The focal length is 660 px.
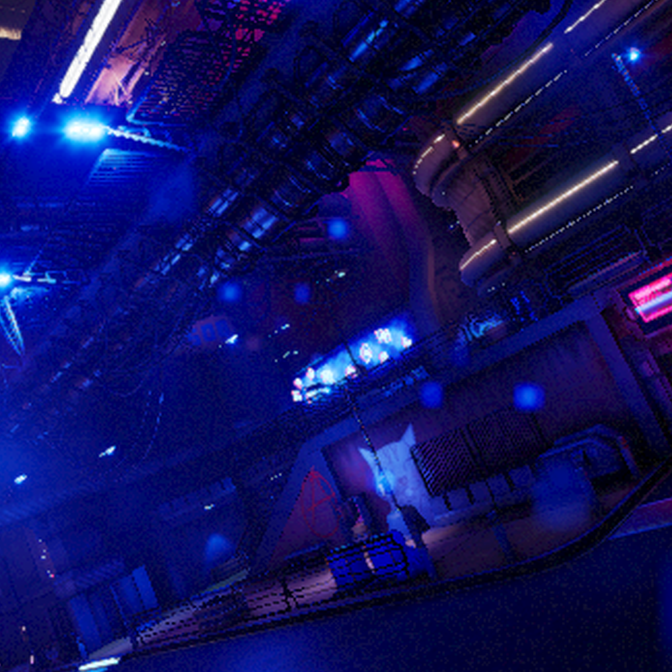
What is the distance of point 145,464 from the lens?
128 feet

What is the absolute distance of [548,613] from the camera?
1051 centimetres

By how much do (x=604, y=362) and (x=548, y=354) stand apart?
5.35ft

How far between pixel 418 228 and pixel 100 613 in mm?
26787

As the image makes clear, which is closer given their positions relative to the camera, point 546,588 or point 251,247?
point 546,588

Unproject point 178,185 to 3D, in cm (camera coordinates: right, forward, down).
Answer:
(-434, 1856, -420)

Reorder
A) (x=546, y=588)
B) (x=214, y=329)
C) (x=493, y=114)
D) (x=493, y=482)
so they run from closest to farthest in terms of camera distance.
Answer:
(x=546, y=588), (x=493, y=482), (x=493, y=114), (x=214, y=329)

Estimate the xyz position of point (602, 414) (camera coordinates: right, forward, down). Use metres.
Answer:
(7.48, 18.25, 2.19)

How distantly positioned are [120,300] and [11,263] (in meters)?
5.33

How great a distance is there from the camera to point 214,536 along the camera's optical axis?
38.6 meters

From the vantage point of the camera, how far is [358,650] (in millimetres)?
13273

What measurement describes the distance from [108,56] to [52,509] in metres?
36.1

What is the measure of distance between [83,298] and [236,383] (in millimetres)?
20948

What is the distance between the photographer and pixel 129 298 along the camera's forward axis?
2222cm

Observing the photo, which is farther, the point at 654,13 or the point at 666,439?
the point at 654,13

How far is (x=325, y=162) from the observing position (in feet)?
57.4

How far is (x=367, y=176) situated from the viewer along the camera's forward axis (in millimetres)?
41935

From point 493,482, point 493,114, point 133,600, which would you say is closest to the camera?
point 493,482

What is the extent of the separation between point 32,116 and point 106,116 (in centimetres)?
4500

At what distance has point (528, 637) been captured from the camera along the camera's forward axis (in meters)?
9.90

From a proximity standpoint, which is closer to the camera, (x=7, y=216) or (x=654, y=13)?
(x=654, y=13)

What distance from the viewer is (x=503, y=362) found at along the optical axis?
20.1m

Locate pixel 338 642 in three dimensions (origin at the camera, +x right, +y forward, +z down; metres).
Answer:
(0.07, 14.60, 6.75)
